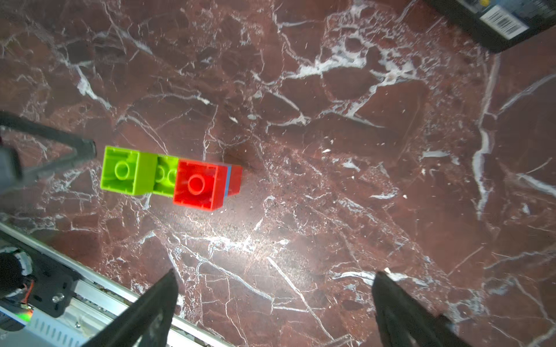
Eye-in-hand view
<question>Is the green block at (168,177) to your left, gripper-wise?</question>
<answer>yes</answer>
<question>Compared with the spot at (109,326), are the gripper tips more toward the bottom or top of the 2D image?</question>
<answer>top</answer>
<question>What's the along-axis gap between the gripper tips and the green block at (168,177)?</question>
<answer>8.0 cm</answer>
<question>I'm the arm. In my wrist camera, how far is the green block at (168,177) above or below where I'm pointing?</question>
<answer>up 1.0 cm</answer>
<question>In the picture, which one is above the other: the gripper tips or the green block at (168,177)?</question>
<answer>the green block at (168,177)</answer>
